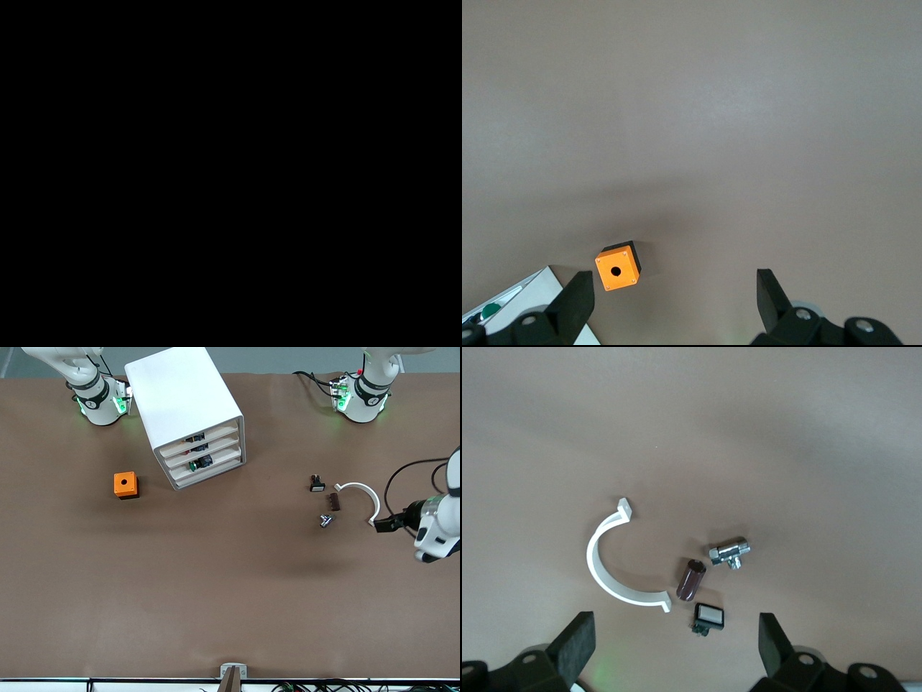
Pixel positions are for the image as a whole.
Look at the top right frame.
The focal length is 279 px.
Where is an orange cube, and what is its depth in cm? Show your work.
Position in the image: (619, 264)
Edges: (598, 271), (637, 261)
Span in the image = √((637 − 598)² + (271 − 261)²) = 40 px
Real span ≈ 8.5 cm
Depth = focal length × real span / span in the image = 279 × 8.5 / 40 = 59.3 cm
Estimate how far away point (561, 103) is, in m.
0.609
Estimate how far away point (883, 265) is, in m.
0.665
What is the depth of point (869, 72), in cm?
60.2
